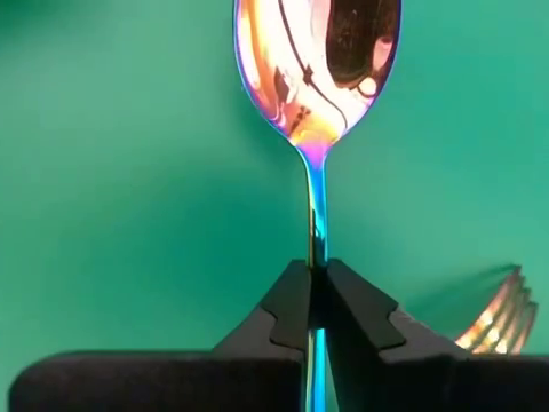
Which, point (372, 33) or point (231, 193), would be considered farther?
point (231, 193)

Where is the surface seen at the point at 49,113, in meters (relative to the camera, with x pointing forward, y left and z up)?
(0.109, 0.066, 0.027)

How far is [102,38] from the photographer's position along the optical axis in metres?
0.110

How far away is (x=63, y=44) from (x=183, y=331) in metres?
0.095

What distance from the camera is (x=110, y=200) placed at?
0.114m

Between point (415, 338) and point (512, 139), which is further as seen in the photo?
point (512, 139)

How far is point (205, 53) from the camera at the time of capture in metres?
0.115

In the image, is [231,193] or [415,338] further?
[231,193]

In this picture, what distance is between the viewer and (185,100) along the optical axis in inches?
4.53

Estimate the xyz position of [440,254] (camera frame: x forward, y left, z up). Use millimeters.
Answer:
(132, -60, -17)

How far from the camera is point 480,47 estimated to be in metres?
0.128

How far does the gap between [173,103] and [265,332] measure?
3.13 inches

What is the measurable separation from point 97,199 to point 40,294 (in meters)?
0.034

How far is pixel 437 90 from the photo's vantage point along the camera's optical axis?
0.127 metres

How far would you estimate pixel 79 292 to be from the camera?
0.115m

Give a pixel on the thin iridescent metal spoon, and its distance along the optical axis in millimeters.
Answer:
[320, 69], 98 millimeters

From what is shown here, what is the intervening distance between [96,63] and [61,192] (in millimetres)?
40

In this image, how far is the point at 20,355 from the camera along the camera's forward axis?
0.114 metres
